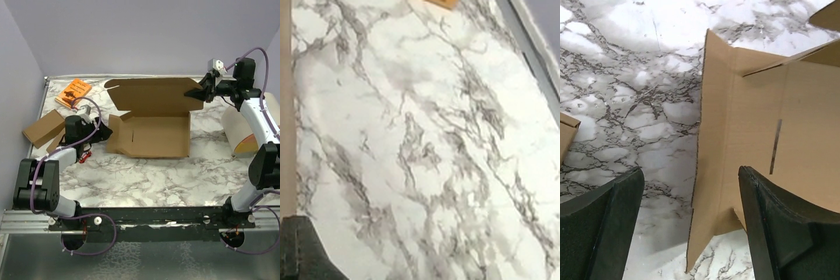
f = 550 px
Prompt: Find the depth of the spot at (530, 102). (in centimeters) Just the number.
Response: 64.0

Prompt: Tell me how far into the scene the spot at (389, 195) sits, measured from the camera. (in centimeters) Just the number.
Response: 51.1

Prompt: Between the spot at (389, 195) and the spot at (524, 257), what's the distance (centimeters)? Just the number.
Response: 13.2

Prompt: Find the distance between the spot at (400, 70) and the spot at (296, 68). (in centimeters) Just the number.
Response: 11.6

Prompt: What is the distance between the spot at (347, 211) and the spot at (475, 173), measured point to point (centimeters)? Just the number.
Response: 13.9

Prompt: For my depth test, please say which of the spot at (400, 70) and the spot at (524, 257) is the farther object.
Response: spot at (400, 70)

Prompt: Is the spot at (475, 173) less than 80 centimetres out from the lens? (Y/N)
Response: Y

Prompt: How do the spot at (296, 68) and the spot at (347, 211) compare, which is closer to the camera?
Response: spot at (347, 211)

